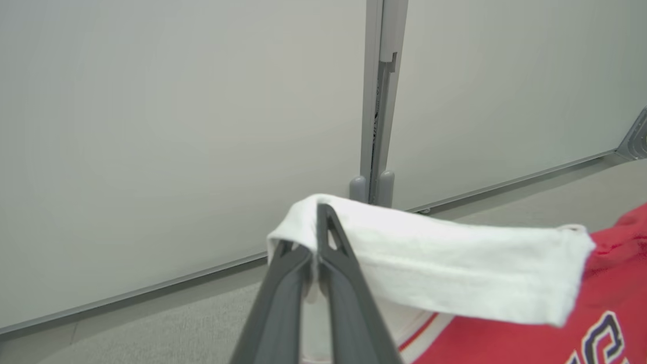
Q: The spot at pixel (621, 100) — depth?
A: 80cm.
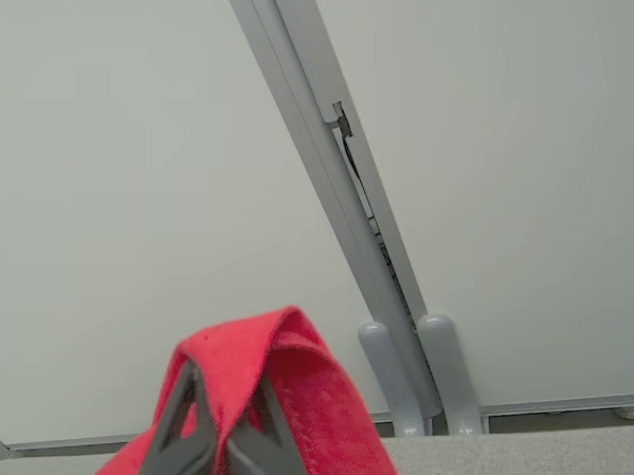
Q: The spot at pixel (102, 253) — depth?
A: 67cm.
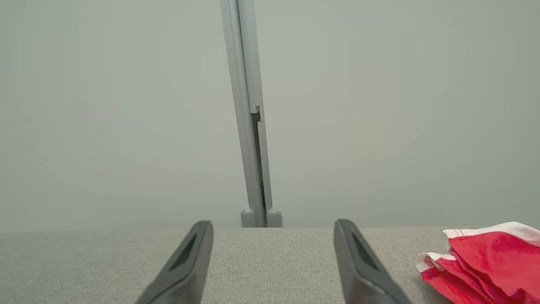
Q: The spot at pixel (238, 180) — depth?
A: 76cm.
